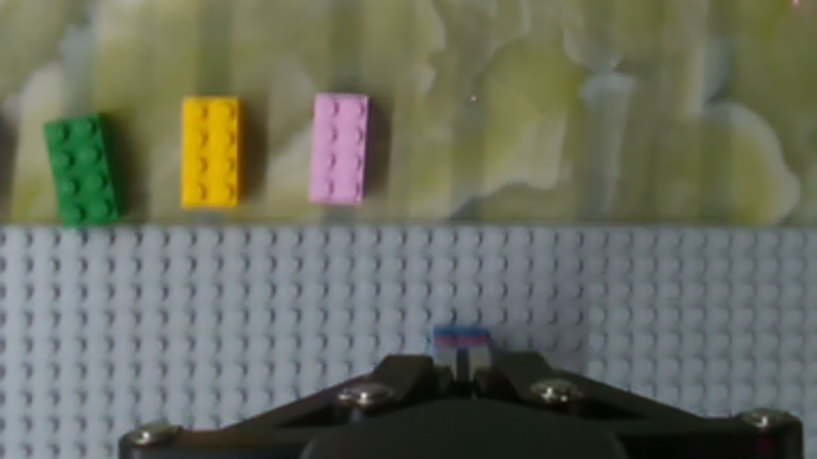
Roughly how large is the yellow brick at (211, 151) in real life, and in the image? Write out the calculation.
Real span ≈ 3.2 cm
Opposite edges: (211, 99), (211, 206)
Apparent span = 206 - 99 = 107 px
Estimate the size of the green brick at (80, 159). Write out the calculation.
Real span ≈ 3.2 cm
Opposite edges: (73, 117), (92, 224)
Apparent span = √((92 - 73)² + (224 - 117)²) = 109 px
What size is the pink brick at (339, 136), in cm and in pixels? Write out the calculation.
Real span ≈ 3.3 cm
Opposite edges: (335, 204), (342, 96)
Apparent span = √((342 - 335)² + (204 - 96)²) = 108 px
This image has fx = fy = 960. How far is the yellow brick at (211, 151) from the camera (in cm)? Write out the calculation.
Depth = focal length · real span / apparent span = 960 · 3.2 / 107 = 28.7 cm
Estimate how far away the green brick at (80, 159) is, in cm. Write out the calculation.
Depth = focal length · real span / apparent span = 960 · 3.2 / 109 = 28.2 cm
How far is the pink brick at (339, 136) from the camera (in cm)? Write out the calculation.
Depth = focal length · real span / apparent span = 960 · 3.3 / 108 = 29.3 cm
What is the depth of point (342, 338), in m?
0.295
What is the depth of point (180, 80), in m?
0.293
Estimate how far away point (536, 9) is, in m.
0.302
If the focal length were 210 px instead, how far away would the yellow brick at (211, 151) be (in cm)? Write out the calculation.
Depth = focal length · real span / apparent span = 210 · 3.2 / 107 = 6.3 cm
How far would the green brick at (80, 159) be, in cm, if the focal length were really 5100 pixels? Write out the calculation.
Depth = focal length · real span / apparent span = 5100 · 3.2 / 109 = 149.7 cm
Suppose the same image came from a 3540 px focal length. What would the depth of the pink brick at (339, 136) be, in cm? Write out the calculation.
Depth = focal length · real span / apparent span = 3540 · 3.3 / 108 = 108.2 cm
